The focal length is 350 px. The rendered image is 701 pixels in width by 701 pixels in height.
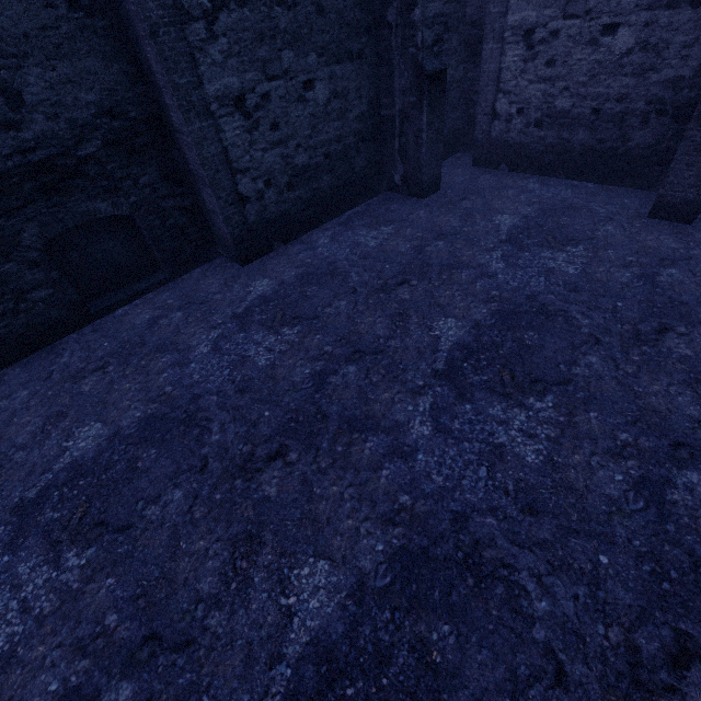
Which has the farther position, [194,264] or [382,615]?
[194,264]

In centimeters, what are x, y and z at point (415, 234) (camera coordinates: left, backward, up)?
(-124, -669, 221)

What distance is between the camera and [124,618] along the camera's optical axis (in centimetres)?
280

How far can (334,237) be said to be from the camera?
710cm

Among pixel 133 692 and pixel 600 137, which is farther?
pixel 600 137

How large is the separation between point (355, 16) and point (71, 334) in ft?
24.0

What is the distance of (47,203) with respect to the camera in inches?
195

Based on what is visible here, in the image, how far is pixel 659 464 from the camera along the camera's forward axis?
307cm

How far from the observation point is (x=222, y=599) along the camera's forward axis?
2.80 meters

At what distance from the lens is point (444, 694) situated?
2.25 m

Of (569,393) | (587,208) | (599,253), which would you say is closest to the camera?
(569,393)

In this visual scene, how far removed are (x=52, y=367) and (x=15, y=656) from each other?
3841 mm

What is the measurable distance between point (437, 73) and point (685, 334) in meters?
5.88

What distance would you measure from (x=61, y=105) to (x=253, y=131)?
253 centimetres

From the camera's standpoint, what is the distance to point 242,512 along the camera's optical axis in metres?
3.29

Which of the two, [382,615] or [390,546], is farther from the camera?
[390,546]

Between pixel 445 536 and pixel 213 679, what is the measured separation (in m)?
1.96

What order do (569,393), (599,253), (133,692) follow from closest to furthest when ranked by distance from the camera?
(133,692), (569,393), (599,253)

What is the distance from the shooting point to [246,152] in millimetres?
5848

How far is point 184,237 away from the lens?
6516mm

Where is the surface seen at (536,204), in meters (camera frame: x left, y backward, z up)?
(-3.66, -6.91, 2.88)

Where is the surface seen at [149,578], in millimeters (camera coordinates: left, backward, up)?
(1710, -2982, -1943)

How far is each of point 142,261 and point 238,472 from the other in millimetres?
4933
